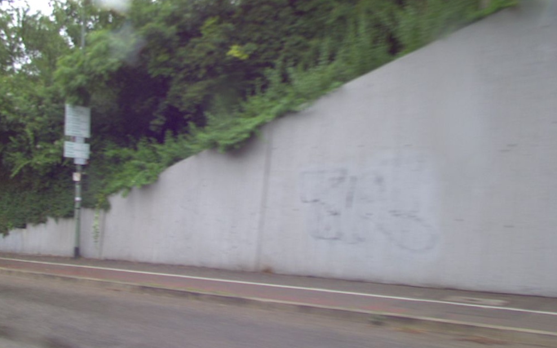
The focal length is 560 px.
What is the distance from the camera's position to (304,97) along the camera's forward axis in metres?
12.1

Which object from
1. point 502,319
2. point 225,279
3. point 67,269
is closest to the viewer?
point 502,319

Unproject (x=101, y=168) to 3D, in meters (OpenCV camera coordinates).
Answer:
(-4.78, -0.16, 14.78)

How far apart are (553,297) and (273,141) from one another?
18.0 feet

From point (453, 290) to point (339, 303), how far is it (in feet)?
6.33

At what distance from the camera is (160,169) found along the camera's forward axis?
13679 mm

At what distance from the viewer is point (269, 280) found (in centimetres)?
1102

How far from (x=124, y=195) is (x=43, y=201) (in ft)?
11.2

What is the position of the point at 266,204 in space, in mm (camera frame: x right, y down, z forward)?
(-263, 613, 11564)

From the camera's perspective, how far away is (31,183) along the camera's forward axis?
51.8 feet

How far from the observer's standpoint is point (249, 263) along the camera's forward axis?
11560 millimetres

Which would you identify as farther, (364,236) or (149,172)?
(149,172)

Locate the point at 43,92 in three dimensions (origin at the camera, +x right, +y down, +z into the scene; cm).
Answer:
(-689, -237, 1579)

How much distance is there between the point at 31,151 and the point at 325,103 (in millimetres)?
8802

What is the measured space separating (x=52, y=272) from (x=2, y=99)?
20.2 ft

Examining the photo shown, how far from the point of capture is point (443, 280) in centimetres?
947

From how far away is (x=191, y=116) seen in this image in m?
14.2

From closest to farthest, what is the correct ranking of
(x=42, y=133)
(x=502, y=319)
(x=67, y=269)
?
(x=502, y=319) < (x=67, y=269) < (x=42, y=133)

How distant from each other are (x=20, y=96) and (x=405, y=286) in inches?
469

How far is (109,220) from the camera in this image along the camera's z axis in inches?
557

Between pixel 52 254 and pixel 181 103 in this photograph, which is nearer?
pixel 181 103

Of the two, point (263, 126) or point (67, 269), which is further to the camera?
point (67, 269)

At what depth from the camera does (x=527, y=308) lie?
8226mm
